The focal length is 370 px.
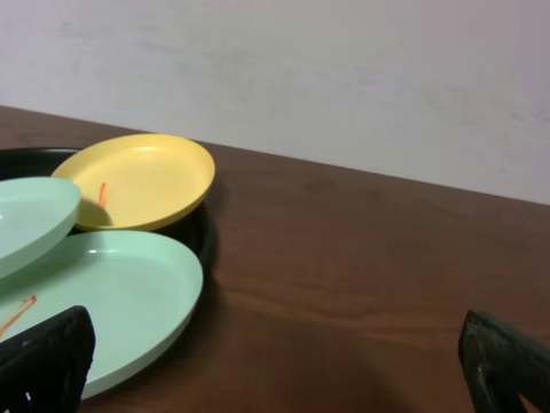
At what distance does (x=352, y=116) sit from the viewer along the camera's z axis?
56.0 cm

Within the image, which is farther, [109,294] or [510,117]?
[510,117]

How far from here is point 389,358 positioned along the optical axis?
0.296 m

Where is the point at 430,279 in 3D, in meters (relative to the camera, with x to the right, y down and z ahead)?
(0.161, 0.075, 0.385)

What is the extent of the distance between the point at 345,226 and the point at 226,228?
0.143 m

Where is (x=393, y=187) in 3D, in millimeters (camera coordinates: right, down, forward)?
(178, -28, 559)

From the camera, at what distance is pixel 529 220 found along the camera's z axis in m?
0.526

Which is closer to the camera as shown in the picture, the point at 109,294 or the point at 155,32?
the point at 109,294

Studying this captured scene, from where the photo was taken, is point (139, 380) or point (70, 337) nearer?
point (70, 337)

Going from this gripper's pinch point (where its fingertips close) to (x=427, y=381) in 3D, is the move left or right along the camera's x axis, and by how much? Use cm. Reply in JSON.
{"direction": "right", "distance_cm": 11.8}

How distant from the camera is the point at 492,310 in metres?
0.360

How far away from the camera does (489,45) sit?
483mm

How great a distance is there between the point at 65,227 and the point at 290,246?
0.215 meters

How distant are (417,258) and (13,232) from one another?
1.341ft

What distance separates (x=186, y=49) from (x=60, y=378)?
0.551 meters

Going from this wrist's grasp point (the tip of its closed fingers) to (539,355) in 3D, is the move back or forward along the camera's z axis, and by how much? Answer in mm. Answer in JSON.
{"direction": "back", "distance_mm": 24}

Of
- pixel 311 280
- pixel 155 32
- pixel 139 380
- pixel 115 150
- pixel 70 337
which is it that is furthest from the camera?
pixel 155 32

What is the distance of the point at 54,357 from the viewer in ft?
0.261

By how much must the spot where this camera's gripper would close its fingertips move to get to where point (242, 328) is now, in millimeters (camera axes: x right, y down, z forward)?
(-25, 64, 204)

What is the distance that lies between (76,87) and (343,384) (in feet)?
2.002

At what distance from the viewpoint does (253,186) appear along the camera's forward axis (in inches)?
19.64

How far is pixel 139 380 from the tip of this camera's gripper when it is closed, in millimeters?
199

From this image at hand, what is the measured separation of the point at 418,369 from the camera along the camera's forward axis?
291mm

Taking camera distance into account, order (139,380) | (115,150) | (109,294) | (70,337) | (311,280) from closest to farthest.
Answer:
(70,337) < (139,380) < (109,294) < (311,280) < (115,150)

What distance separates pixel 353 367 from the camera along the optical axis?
0.932 feet

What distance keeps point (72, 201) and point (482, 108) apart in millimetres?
531

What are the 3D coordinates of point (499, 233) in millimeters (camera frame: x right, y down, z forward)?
(293, 35, 486)
